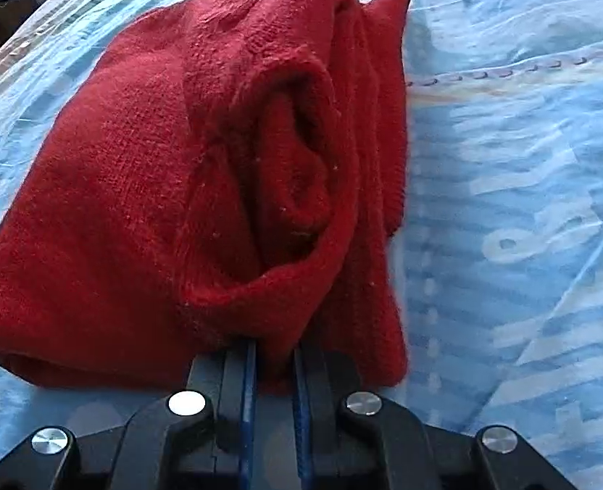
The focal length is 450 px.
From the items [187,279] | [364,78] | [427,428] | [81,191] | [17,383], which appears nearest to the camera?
[427,428]

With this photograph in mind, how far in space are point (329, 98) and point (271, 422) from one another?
0.10m

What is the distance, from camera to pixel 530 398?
0.10 meters

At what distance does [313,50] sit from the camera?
0.12 meters

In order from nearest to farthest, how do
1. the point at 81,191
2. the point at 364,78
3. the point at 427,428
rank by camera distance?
the point at 427,428, the point at 81,191, the point at 364,78

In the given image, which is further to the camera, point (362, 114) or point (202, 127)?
point (362, 114)

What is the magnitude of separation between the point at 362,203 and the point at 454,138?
0.240 feet

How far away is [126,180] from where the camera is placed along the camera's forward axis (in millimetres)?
125

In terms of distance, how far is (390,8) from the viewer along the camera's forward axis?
215 millimetres

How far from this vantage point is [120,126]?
0.14 m

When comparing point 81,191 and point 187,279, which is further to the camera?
point 81,191

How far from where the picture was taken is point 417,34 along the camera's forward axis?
22.3 cm

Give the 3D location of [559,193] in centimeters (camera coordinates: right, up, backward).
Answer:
(9.1, 1.6, -13.6)

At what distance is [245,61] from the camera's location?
0.371 feet

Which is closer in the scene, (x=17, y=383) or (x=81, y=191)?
(x=81, y=191)

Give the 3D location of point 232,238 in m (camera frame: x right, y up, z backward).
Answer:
(-0.017, 0.001, -0.111)

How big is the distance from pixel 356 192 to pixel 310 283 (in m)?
0.03

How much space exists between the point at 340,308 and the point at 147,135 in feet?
0.26

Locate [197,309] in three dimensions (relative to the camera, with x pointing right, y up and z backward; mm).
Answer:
(-24, -16, -102)

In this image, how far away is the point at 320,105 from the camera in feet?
0.36

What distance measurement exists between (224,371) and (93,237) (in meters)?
0.06

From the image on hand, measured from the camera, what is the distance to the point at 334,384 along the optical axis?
0.296ft

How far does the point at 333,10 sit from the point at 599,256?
0.12 metres
